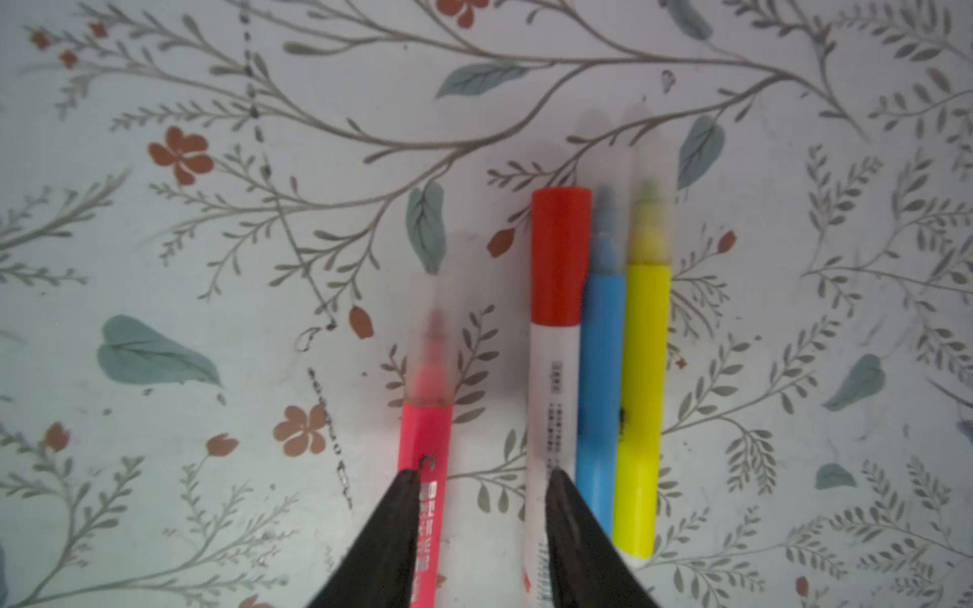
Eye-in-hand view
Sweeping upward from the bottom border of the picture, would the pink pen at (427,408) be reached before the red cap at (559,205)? Yes.
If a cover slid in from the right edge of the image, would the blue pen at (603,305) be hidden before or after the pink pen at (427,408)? Before.
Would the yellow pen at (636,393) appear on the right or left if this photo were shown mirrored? Left.
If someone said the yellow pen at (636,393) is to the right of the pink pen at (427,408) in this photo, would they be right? Yes.
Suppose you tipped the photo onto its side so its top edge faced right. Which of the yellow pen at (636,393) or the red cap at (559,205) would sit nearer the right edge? The red cap.
